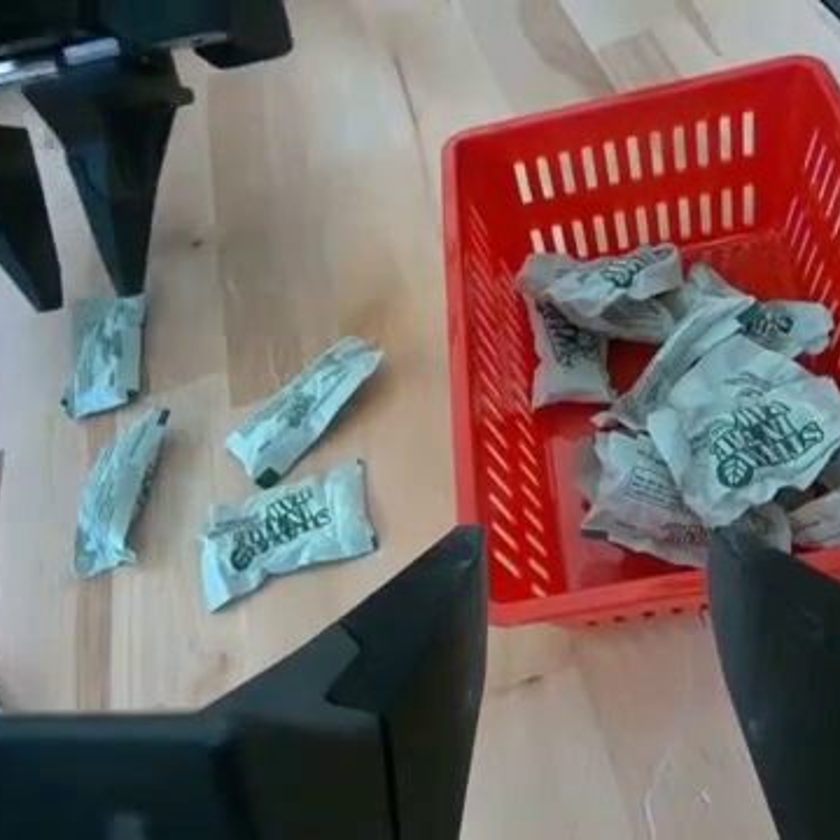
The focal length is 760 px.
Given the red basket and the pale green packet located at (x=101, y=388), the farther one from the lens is the pale green packet.
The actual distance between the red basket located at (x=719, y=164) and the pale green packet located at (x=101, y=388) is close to 23 centimetres.
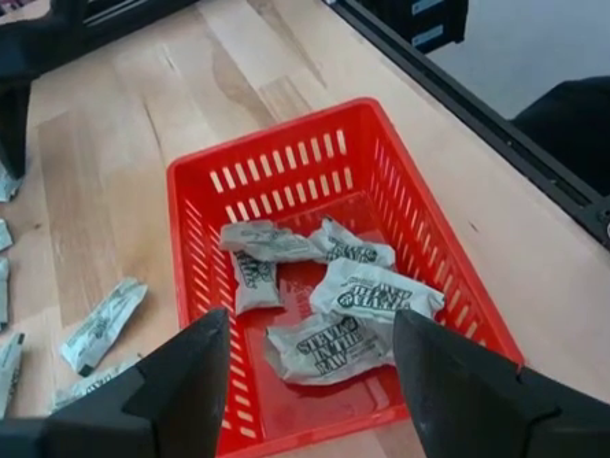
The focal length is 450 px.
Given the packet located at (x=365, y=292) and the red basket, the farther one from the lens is the red basket.
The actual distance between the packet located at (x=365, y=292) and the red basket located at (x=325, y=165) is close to 8 centimetres.
